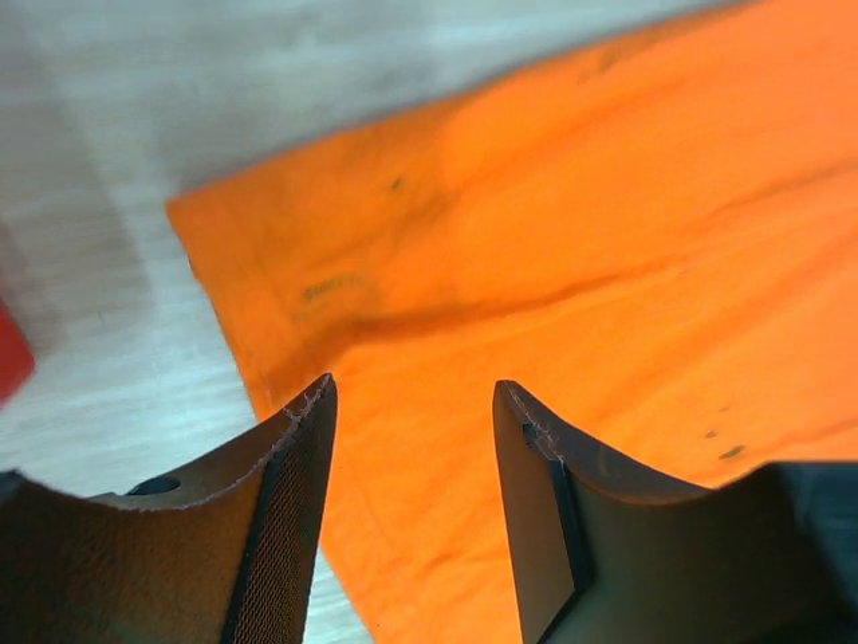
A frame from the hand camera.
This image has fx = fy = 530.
Prompt: If you want to line up with the cloth at column 614, row 228, is it a left or a right move?
Response: right

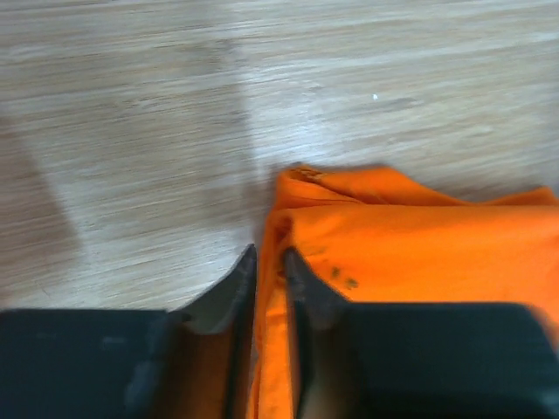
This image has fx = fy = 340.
Prompt: If you want to line up with the cloth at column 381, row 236, is it a left or a right move?
Response: right

